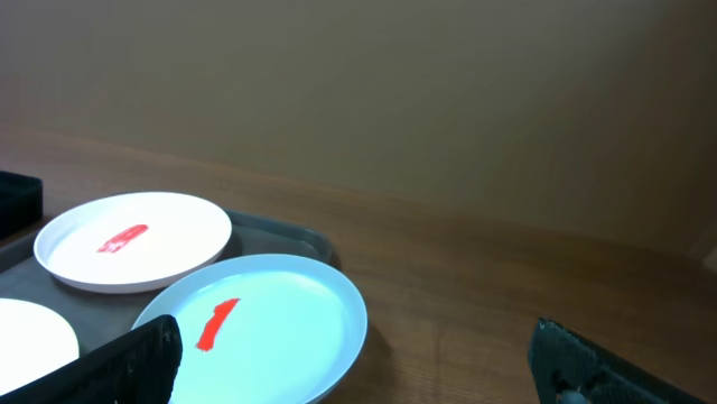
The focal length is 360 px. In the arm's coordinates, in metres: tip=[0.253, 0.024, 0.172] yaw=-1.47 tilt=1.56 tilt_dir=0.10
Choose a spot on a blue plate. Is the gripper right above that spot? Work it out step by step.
Blue plate: pixel (252, 330)
Where the gripper would land: below the picture
Offset right in the picture ≈ -0.062 m
Offset up in the picture ≈ 0.161 m
Picture right, in the arm's axes = (cos(yaw), sin(yaw)) = (cos(-1.47), sin(-1.47)) = (0.101, -0.995)
Picture up, in the arm's axes = (-sin(yaw), cos(yaw)) = (0.995, 0.101)
Move = offset right * picture right + offset up * picture up = -0.062 * (0.101, -0.995) + 0.161 * (0.995, 0.101) = (0.154, 0.078) m
New position = tip + move = (0.253, 0.024) + (0.154, 0.078) = (0.407, 0.102) m
Length of the move = sqrt(0.154^2 + 0.078^2) = 0.173 m
Lined up (within 0.02 m)? 0.173 >= 0.02, so no
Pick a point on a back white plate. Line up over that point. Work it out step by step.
Back white plate: pixel (133, 238)
Where the gripper would land: below the picture
Offset right in the picture ≈ -0.225 m
Offset up in the picture ≈ 0.273 m
Picture right, in the arm's axes = (cos(yaw), sin(yaw)) = (cos(-1.47), sin(-1.47)) = (0.101, -0.995)
Picture up, in the arm's axes = (-sin(yaw), cos(yaw)) = (0.995, 0.101)
Move = offset right * picture right + offset up * picture up = -0.225 * (0.101, -0.995) + 0.273 * (0.995, 0.101) = (0.249, 0.251) m
New position = tip + move = (0.253, 0.024) + (0.249, 0.251) = (0.502, 0.275) m
Length of the move = sqrt(0.249^2 + 0.251^2) = 0.354 m
Lined up before moving (within 0.02 m)? 0.354 >= 0.02, so no
